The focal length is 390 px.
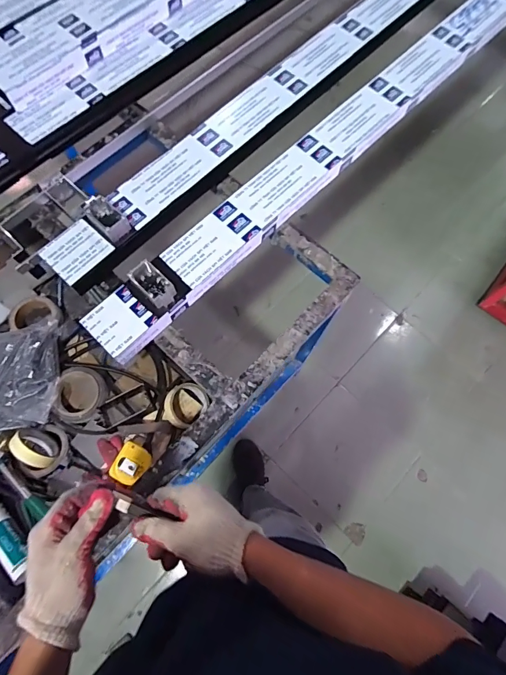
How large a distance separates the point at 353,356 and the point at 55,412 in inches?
45.30

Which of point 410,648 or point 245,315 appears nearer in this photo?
point 410,648

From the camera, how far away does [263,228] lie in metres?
0.771

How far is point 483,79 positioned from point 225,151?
2016 millimetres

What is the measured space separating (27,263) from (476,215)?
1.807m

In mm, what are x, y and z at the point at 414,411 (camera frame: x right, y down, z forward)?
(632, 289, 1521)

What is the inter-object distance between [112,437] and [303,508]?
90.2 centimetres

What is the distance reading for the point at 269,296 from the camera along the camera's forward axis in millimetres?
1638

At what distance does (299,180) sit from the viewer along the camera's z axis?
2.623 ft

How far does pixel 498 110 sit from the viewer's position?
6.724 feet

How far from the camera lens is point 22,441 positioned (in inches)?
28.21

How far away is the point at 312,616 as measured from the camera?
1.252ft

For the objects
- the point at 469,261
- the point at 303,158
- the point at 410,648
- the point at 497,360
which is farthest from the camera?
the point at 469,261

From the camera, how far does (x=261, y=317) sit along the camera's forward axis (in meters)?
1.628

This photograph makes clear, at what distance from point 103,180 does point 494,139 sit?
208.4cm

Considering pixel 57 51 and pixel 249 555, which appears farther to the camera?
pixel 57 51

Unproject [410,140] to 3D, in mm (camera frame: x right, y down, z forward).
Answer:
(829, -1037, 2046)

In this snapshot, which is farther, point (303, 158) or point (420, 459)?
point (420, 459)

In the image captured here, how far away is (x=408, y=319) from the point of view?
166.7cm

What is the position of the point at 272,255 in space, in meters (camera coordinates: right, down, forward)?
(0.082, -0.337, 1.595)

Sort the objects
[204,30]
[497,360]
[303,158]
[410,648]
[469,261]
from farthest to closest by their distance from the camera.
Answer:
[469,261], [497,360], [204,30], [303,158], [410,648]

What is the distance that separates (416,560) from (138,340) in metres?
1.312

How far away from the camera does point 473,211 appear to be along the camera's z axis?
5.778 feet
